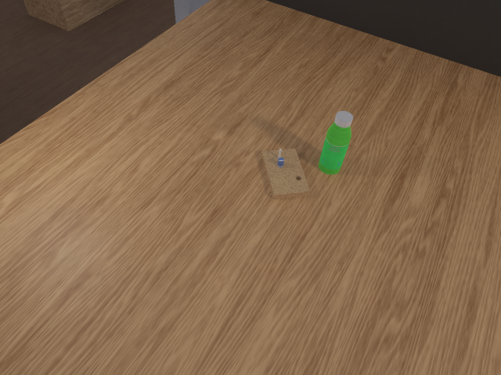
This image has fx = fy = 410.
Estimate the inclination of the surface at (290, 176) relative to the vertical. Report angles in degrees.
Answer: 90
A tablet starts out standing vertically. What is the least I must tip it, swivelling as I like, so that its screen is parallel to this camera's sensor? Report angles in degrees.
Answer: 50
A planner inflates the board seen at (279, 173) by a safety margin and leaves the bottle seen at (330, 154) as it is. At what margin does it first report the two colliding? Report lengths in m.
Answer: 0.038
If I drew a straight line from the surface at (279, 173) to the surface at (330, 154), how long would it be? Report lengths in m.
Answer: 0.102
